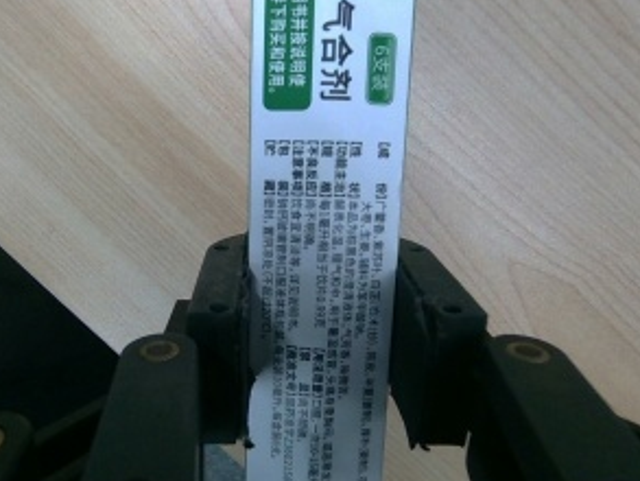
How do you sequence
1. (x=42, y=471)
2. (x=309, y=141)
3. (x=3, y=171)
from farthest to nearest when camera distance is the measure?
(x=3, y=171) → (x=309, y=141) → (x=42, y=471)

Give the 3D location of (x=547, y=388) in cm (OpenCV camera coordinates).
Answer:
(3.0, 2.0, 6.6)

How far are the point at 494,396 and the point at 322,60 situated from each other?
61mm

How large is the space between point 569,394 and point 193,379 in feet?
0.16

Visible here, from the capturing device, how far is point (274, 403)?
93 mm

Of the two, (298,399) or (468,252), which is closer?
(298,399)

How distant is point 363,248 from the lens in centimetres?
9.0

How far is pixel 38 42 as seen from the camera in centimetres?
16.3

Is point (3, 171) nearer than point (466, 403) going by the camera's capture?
No

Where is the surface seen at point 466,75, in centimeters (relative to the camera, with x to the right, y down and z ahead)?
(5.0, -5.7, 17.1)

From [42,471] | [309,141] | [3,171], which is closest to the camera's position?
[42,471]

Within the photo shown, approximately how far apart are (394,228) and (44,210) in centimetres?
14.6

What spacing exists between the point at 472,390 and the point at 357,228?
3.3 centimetres

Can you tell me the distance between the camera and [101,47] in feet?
0.54

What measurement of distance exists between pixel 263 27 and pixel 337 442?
3.13 inches

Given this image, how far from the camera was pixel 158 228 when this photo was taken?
175 millimetres

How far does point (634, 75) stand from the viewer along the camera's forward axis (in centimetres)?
17.3

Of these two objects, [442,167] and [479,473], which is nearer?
[479,473]

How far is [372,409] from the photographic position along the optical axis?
0.307ft

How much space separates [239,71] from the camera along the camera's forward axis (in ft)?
0.55

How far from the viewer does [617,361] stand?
18.9cm

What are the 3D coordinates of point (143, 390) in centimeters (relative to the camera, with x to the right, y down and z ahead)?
(-2.3, 2.0, 6.0)

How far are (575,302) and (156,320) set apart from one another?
0.16 meters
